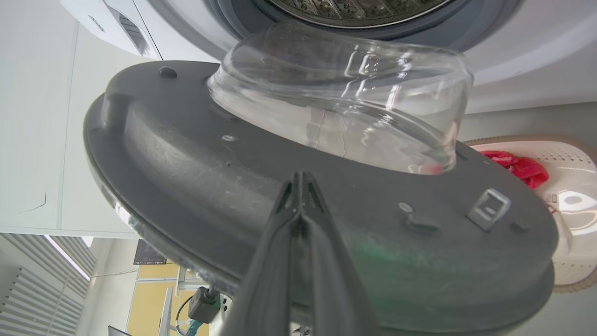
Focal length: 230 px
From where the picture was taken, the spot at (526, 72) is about 29 centimetres away.
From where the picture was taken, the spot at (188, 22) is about 34 centimetres away.
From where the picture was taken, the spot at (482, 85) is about 35 centimetres away.
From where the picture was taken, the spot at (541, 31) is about 22 centimetres away.
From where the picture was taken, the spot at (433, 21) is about 31 centimetres away.
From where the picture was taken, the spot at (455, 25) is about 27 centimetres away.
